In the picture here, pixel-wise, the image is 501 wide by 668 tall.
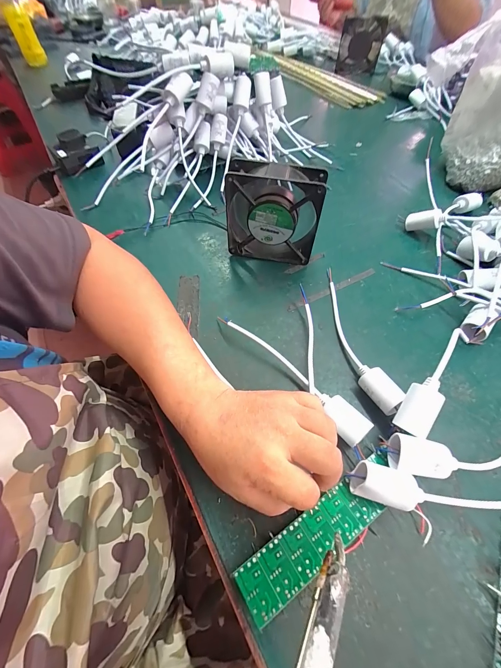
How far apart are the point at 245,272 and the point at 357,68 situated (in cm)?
87.5

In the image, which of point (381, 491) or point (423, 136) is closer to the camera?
point (381, 491)

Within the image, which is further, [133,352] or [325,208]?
[325,208]

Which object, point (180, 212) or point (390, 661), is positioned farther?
point (180, 212)

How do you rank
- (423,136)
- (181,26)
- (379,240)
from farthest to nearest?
(181,26) → (423,136) → (379,240)

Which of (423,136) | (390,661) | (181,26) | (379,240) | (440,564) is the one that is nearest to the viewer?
(390,661)

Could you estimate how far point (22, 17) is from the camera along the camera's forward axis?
93.4cm

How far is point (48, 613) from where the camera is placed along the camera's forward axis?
0.19m

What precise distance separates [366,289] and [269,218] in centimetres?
16.4

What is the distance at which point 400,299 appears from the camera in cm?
37.7

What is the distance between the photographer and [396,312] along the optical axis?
0.36 meters

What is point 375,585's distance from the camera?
0.718 feet

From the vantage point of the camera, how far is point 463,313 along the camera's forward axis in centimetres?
35.6

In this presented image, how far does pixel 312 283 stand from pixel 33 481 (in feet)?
1.16

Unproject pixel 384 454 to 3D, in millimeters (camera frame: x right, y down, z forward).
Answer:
(124, 111, 257)

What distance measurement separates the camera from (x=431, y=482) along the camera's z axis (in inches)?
10.24

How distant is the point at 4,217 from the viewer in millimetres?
211

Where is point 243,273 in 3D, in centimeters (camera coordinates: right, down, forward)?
(-1.1, -8.8, 40.7)

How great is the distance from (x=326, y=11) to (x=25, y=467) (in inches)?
54.01

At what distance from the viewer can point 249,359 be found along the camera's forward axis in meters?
0.33

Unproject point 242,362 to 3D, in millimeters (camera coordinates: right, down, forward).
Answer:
(-9, 34, 331)

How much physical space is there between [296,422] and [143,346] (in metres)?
0.15

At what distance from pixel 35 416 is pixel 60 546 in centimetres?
10.3
